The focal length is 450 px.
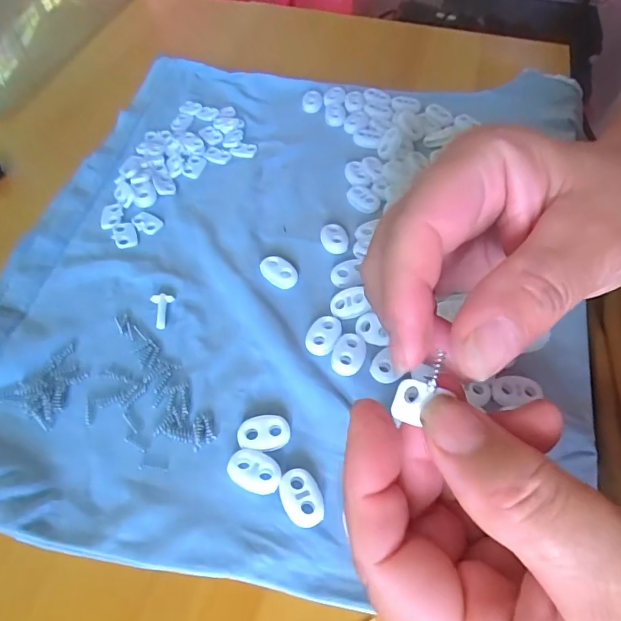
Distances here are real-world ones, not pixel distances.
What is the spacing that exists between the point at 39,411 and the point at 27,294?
0.07 metres

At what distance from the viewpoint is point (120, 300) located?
237 mm

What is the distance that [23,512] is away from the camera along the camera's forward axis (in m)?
0.17

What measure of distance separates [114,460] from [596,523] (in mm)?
173

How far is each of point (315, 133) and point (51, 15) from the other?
1.504 feet

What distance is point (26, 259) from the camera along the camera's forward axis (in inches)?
9.81

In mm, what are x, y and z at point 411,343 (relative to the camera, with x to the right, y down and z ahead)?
(28, 9, 123)

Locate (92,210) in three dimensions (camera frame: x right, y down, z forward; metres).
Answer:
(-0.134, -0.062, 0.278)

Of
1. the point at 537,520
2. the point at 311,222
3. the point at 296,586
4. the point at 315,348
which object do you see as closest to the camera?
the point at 537,520

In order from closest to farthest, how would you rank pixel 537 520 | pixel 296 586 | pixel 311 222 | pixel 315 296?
1. pixel 537 520
2. pixel 296 586
3. pixel 315 296
4. pixel 311 222

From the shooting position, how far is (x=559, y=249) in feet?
0.41

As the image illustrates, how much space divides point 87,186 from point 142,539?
214 millimetres

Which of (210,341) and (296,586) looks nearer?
(296,586)

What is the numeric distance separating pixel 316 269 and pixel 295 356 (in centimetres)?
5.8

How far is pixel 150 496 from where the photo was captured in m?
0.18

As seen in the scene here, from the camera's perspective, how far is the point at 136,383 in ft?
0.69

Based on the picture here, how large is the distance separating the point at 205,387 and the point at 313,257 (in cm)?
9.5

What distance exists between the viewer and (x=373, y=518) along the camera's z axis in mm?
115

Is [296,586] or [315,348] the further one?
[315,348]

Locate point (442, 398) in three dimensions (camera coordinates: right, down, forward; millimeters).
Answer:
(36, 24, 124)

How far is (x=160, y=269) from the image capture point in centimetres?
24.7

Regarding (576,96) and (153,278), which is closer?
(153,278)

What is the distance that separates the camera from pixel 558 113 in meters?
0.33
